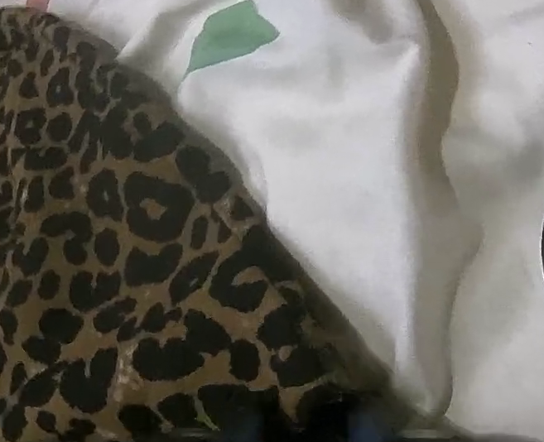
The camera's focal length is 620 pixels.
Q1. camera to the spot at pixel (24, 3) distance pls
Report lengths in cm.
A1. Approximately 39.8 cm.

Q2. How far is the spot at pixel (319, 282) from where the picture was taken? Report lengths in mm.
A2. Approximately 166 mm.

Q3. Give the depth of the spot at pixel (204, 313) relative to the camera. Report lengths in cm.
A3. About 15.9 cm from the camera.

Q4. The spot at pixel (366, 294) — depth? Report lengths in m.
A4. That's 0.156 m.

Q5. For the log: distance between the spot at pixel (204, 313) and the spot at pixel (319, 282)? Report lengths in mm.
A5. Estimated: 32 mm.

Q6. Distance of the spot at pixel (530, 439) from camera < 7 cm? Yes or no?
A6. no

